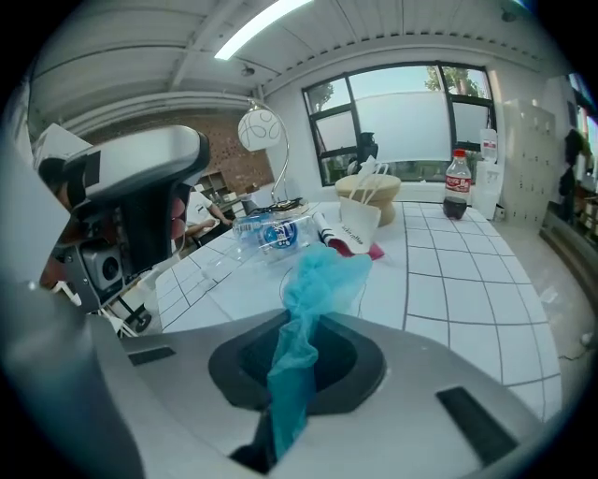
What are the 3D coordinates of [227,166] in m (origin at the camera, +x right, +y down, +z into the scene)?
(-1.309, -1.326, 2.224)

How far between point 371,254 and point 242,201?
235.4cm

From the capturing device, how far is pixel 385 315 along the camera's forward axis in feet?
0.413

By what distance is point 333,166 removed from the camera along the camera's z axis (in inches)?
107.61

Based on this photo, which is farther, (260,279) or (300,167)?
(300,167)

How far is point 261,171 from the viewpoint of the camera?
288.1 cm

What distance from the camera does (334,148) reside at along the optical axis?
2504mm

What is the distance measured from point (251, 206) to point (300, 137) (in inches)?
69.14

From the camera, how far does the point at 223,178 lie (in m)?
2.116

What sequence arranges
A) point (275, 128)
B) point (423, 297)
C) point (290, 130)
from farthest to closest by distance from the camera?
point (290, 130) > point (275, 128) > point (423, 297)

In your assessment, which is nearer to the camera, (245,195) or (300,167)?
(245,195)

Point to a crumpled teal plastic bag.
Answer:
[319,282]

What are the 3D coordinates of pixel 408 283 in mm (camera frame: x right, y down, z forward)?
(137, 56, 149)

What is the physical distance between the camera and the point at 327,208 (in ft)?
1.556

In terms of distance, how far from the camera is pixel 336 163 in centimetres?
265.7

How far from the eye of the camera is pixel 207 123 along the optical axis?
1741 mm

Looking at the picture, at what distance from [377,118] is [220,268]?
3.079 metres

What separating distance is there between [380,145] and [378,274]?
2910 millimetres
